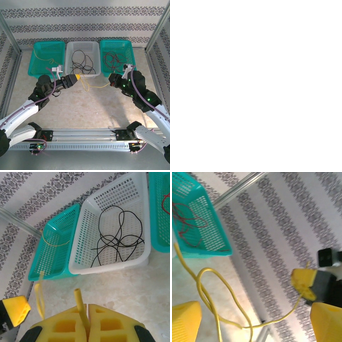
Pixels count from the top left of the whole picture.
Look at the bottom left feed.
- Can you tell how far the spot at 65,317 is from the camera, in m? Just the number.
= 0.072
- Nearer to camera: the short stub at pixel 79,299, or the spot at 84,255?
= short stub at pixel 79,299
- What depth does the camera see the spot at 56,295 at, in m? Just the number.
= 0.613
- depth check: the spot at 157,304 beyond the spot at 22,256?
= no
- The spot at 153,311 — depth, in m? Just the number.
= 0.339
